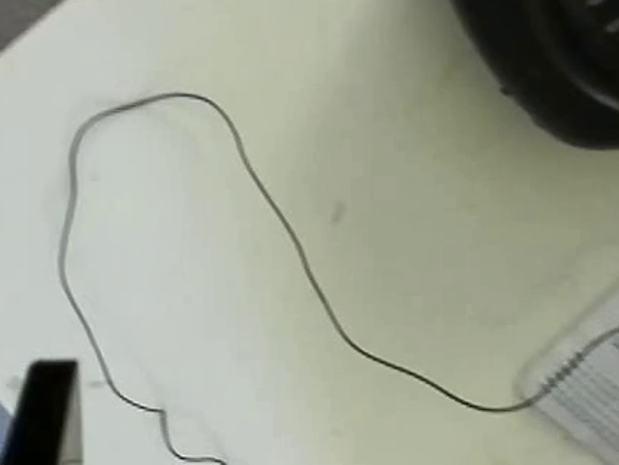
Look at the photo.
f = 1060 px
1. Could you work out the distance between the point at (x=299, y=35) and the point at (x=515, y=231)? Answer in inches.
4.3
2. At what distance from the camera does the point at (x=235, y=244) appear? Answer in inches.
16.7
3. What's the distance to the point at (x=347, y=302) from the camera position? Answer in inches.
16.8
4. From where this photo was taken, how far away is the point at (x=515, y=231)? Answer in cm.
41.1
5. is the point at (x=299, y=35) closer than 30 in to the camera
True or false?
true
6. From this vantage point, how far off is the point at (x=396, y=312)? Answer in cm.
42.7
